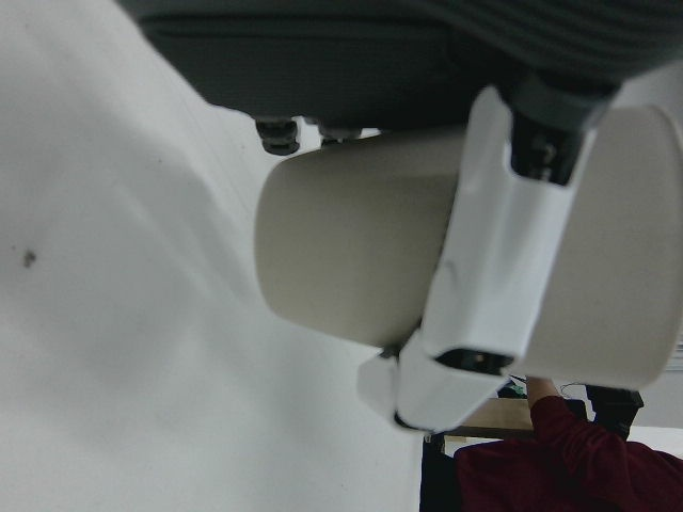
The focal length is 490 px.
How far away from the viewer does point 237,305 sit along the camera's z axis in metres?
0.33

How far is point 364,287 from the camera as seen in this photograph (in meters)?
0.11

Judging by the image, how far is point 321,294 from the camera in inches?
4.63

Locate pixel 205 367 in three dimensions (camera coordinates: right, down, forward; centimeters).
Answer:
(-8.2, 6.8, 29.5)

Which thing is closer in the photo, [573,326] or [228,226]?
[573,326]

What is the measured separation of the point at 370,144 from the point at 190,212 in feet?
0.64

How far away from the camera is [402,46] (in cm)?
7.8

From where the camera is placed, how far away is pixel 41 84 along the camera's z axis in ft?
0.65

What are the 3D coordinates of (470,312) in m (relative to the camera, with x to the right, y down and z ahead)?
(0.021, 0.010, 0.083)

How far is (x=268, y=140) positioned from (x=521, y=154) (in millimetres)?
103

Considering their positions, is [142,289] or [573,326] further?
[142,289]

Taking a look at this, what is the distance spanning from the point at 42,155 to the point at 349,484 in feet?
1.55

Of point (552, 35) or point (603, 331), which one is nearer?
point (552, 35)

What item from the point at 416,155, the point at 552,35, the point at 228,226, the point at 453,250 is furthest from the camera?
the point at 228,226

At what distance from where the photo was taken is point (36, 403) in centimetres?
19.2

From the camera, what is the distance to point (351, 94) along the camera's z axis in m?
0.09

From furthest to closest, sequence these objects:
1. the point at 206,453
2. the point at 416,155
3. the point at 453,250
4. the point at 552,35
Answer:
the point at 206,453, the point at 416,155, the point at 453,250, the point at 552,35

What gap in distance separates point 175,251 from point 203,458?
0.12 m

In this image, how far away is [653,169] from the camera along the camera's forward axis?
3.72 inches

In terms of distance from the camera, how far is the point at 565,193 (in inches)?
3.04

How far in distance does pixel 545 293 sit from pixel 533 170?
3.1 cm

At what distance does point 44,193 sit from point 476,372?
187mm

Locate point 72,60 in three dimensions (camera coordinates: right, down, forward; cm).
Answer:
(-11.7, -8.4, 21.3)
